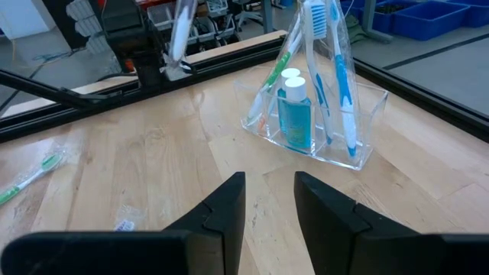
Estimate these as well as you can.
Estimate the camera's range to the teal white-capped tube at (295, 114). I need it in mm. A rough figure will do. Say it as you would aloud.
Two hundred eighty-nine millimetres
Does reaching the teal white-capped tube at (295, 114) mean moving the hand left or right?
Right
